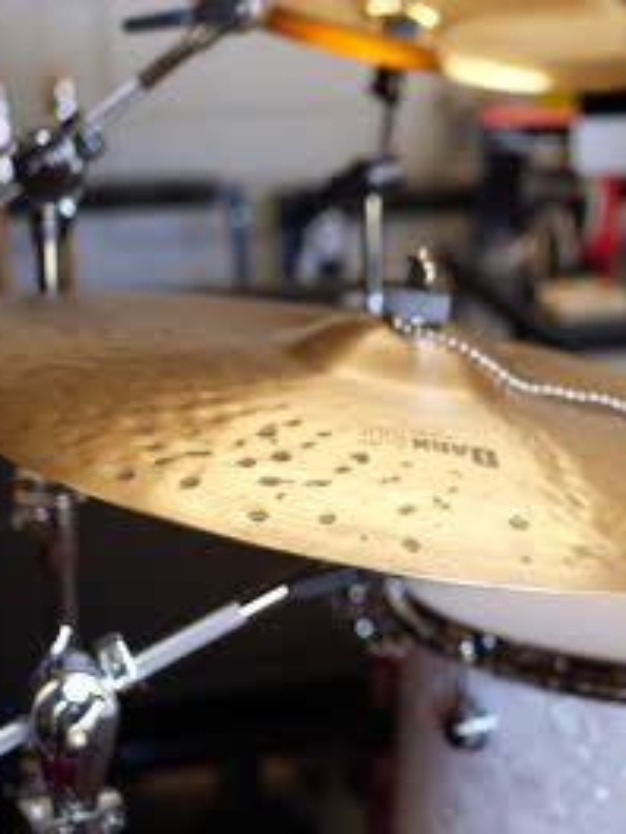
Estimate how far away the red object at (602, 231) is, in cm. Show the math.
Edges: (609, 176), (596, 272)
Physical size ≈ 14.1 cm
Size in the image = √((609 − 596)² + (272 − 176)²) = 97 px
Focal length ≈ 1880 px
Distance from the camera = focal length × physical size / size in the image = 1880 × 14.1 / 97 = 273.3 cm
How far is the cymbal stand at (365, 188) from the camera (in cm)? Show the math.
Edges: (385, 66), (362, 306)
Physical size ≈ 20.0 cm
Size in the image = √((385 − 362)² + (306 − 66)²) = 241 px
Distance from the camera = focal length × physical size / size in the image = 1880 × 20.0 / 241 = 156.0 cm
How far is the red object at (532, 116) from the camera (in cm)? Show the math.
Edges: (476, 116), (576, 116)
Physical size ≈ 14.8 cm
Size in the image = 576 − 476 = 100 px
Distance from the camera = focal length × physical size / size in the image = 1880 × 14.8 / 100 = 278.2 cm
